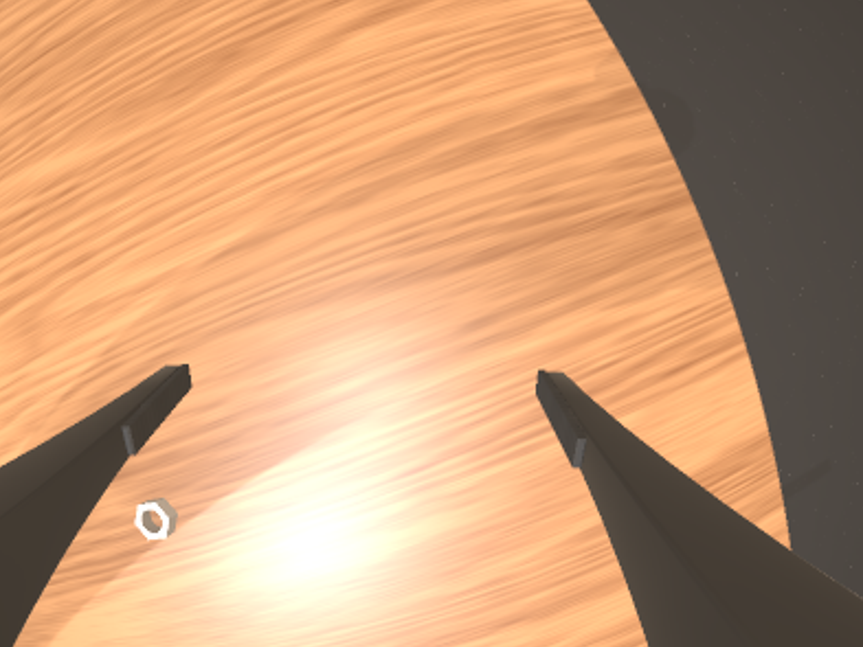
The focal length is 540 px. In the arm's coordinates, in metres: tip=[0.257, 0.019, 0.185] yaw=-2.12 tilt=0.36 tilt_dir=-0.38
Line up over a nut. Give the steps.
Nut: pixel (148, 520)
Going straight down, the gripper lands at: (397, 365)
Gap right in the picture ≈ -0.129 m
Gap up in the picture ≈ -0.085 m
Picture right, in the arm's axes = (cos(yaw), sin(yaw)) = (cos(-2.12), sin(-2.12)) = (-0.522, -0.853)
Picture up, in the arm's axes = (-sin(yaw), cos(yaw)) = (0.853, -0.522)
Move = gap right × picture right + gap up × picture up = -0.129 × (-0.522, -0.853) + (-0.085) × (0.853, -0.522) = (-0.005, 0.154) m
Target = tip + move = (0.257, 0.019) + (-0.005, 0.154) = (0.252, 0.173) m
Length of the move = √((-0.005)² + 0.154²) = 0.154 m
Lined up before the move (within 0.02 m)? 0.154 ≥ 0.02, so no
